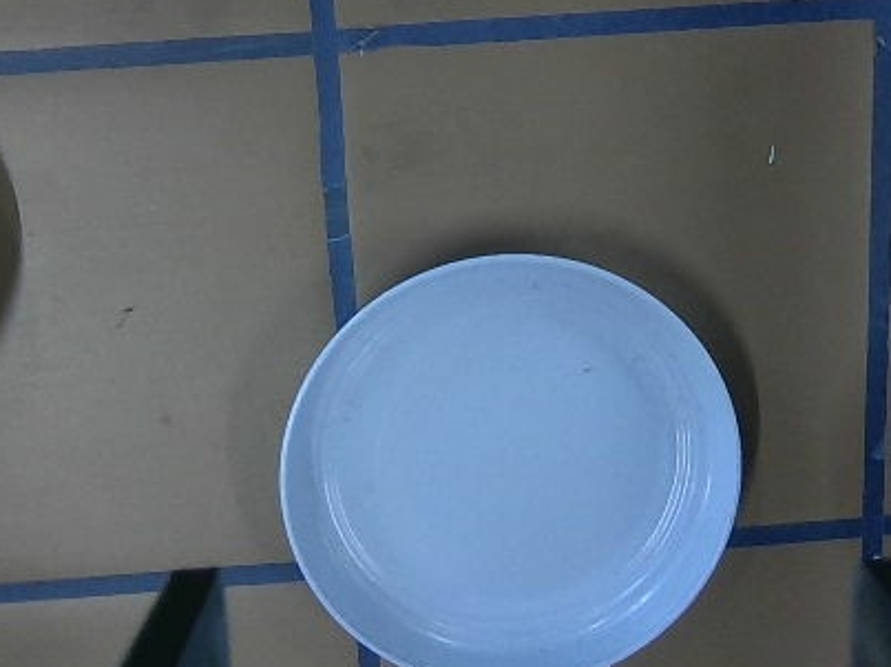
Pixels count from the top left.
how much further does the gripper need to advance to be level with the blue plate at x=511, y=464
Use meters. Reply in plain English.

The remaining forward travel before the fingers are even with the blue plate at x=511, y=464 is 0.300 m.

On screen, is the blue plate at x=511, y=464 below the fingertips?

No.

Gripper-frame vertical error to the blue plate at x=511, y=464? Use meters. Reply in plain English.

The up/down offset of the blue plate at x=511, y=464 from the tool axis, in the gripper frame, is 0.089 m down.

